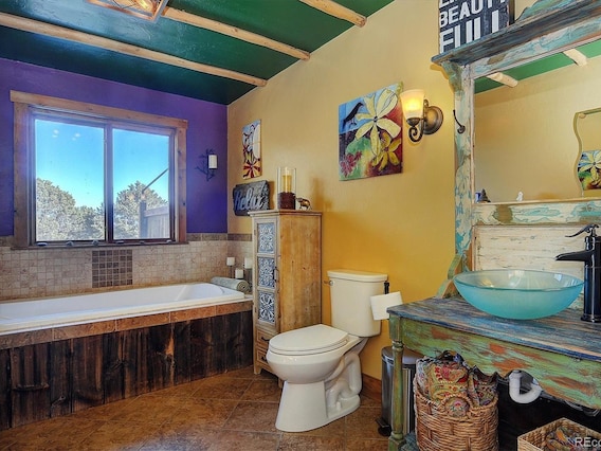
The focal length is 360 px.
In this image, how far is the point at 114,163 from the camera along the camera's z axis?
3.52 m

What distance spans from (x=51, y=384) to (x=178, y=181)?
2.14m

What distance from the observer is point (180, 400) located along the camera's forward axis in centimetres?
245

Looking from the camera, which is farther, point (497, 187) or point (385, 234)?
point (385, 234)

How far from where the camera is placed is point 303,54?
2.85 metres

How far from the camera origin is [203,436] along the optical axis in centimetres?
201

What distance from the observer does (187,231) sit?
3.83 m

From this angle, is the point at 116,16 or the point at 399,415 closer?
the point at 399,415

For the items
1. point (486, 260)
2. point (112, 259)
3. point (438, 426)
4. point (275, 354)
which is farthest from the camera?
point (112, 259)

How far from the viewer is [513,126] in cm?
163

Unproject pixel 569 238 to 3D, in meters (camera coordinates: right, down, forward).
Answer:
(1.07, 0.05, 1.43)

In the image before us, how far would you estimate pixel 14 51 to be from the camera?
2.85 meters

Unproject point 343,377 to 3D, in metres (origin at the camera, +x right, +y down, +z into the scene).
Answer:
(0.28, 0.98, 2.34)

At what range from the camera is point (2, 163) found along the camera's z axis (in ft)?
9.75

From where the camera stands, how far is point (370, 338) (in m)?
2.37

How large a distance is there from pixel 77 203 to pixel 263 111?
191 centimetres

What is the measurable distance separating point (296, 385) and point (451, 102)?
1.78 meters

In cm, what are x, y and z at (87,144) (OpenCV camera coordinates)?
(-198, -75, 340)

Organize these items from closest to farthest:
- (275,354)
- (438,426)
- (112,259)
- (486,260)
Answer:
(438,426) < (486,260) < (275,354) < (112,259)

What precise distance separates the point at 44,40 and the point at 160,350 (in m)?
2.41

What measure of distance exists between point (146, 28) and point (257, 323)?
229 cm

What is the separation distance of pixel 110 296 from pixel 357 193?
240 cm
